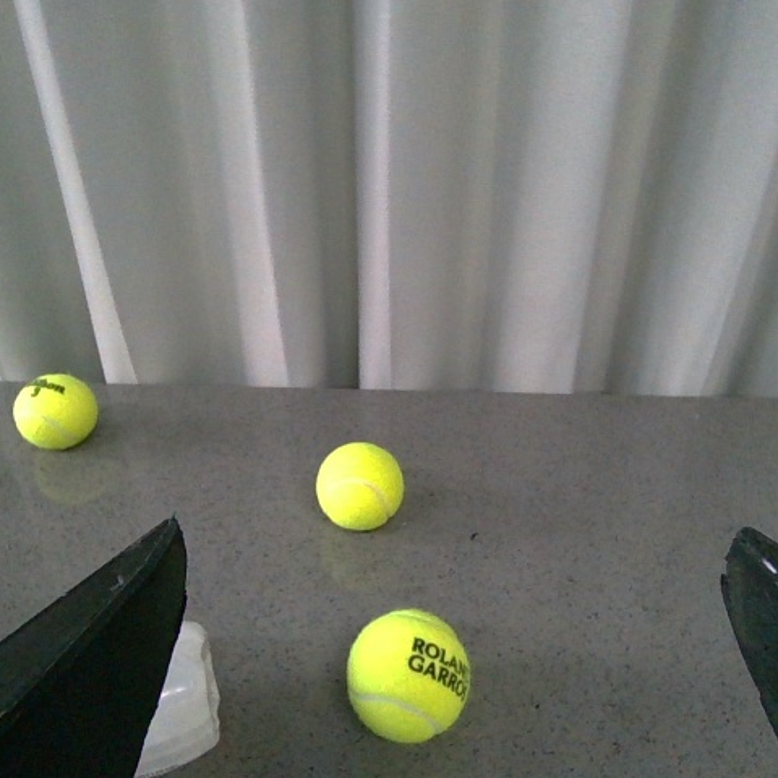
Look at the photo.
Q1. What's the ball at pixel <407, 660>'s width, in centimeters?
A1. around 6.7 centimeters

